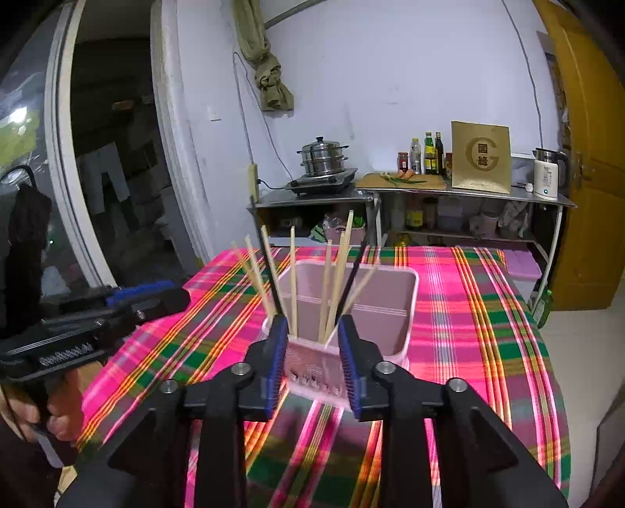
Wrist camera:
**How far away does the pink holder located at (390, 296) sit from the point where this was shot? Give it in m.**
0.254 metres.

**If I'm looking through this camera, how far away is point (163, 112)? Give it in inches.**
36.1 inches.

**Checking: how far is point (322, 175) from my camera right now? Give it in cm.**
126.3 centimetres.

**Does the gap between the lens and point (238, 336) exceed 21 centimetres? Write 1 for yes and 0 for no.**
1

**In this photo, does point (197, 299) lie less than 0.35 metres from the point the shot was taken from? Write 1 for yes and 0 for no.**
0

